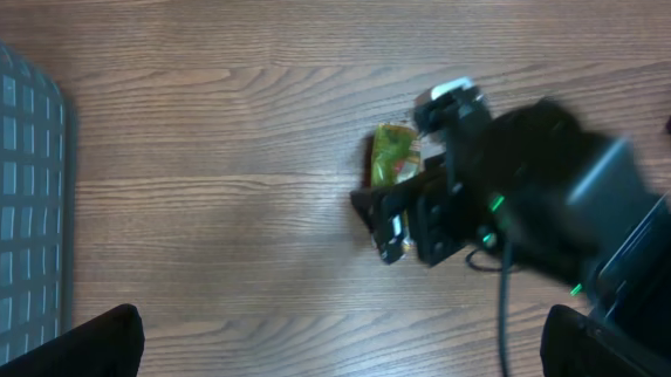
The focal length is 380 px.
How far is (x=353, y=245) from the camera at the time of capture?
0.433 meters

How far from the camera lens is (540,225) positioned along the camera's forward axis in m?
0.177

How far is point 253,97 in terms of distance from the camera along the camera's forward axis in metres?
0.437

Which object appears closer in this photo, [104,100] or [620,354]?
[620,354]

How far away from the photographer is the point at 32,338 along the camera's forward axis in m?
0.350

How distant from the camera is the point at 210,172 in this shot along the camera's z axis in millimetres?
430

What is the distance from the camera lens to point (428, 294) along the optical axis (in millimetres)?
435

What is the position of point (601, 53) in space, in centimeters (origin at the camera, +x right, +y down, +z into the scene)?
(32.2, -16.4, 45.9)

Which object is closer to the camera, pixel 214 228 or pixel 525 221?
pixel 525 221

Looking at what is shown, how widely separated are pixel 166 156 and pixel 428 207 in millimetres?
304

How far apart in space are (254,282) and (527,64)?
0.410 m

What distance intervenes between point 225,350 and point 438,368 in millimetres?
242

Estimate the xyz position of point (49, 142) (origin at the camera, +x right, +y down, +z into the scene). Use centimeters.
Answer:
(-28.4, -4.6, 37.4)

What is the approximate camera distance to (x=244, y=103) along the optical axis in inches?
17.16

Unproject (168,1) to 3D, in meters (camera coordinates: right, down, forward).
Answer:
(-0.194, -0.216, 0.439)

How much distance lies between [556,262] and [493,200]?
0.058 metres

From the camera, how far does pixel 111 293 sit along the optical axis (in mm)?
418

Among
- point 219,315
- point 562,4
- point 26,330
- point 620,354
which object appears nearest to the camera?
point 620,354

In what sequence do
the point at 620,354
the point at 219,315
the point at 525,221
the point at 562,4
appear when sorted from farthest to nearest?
1. the point at 562,4
2. the point at 219,315
3. the point at 525,221
4. the point at 620,354

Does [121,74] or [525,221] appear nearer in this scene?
[525,221]

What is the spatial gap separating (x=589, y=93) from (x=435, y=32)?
0.659 ft

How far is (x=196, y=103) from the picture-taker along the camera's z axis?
0.433 metres

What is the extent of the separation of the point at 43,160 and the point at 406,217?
349 mm
